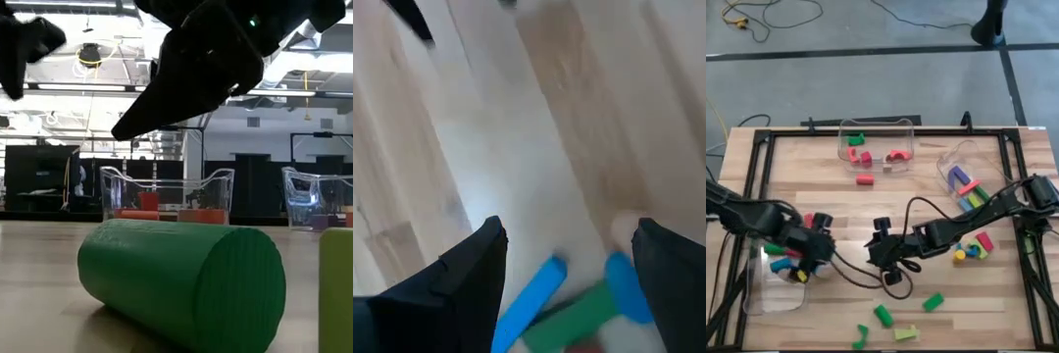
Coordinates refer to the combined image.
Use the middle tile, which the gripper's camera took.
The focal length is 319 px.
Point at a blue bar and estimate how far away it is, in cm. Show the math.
Position in the image: (532, 300)
Edges: (517, 297), (537, 313)
Span in pixels = √((537 - 517)² + (313 - 297)²) = 26 px
Actual span ≈ 1.7 cm
Depth = focal length · actual span / span in pixels = 319 · 1.7 / 26 = 20.9 cm
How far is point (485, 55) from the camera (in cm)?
23.9
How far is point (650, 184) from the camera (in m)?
0.231
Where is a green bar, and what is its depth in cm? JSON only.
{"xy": [576, 314], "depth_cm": 21.7}
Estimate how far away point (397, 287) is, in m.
0.061
